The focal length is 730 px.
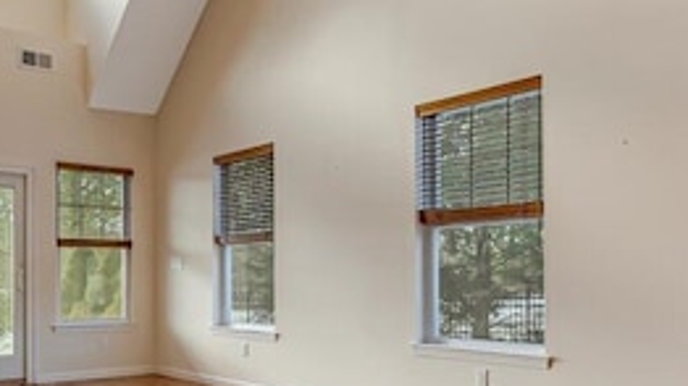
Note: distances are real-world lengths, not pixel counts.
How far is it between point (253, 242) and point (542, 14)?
115 inches

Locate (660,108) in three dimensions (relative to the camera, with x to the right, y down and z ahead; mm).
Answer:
(1509, -378, 3878)

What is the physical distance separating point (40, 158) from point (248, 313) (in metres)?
2.41

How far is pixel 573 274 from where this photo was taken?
4.09 meters

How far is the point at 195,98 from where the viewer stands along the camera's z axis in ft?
22.5

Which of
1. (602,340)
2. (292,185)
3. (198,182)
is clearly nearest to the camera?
(602,340)

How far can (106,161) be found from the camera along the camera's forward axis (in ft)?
22.9

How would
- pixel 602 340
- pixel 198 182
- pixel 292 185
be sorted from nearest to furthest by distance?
pixel 602 340 < pixel 292 185 < pixel 198 182

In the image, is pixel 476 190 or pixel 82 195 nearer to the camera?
pixel 476 190

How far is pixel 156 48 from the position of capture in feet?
22.4

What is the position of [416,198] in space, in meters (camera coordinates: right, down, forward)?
(0.44, 0.05, 4.84)

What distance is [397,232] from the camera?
193 inches

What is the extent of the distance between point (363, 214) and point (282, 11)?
191 cm

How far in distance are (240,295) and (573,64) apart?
134 inches

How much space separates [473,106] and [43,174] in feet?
13.2

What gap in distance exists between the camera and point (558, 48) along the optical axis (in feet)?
14.0

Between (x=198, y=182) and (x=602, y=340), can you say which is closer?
(x=602, y=340)

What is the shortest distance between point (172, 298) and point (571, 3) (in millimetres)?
4395

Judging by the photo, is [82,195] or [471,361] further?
[82,195]

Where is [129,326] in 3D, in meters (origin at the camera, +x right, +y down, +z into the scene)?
(-2.14, 1.32, 6.94)

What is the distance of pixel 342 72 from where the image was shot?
17.9ft

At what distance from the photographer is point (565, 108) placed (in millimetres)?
4206

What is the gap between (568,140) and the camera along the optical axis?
165 inches
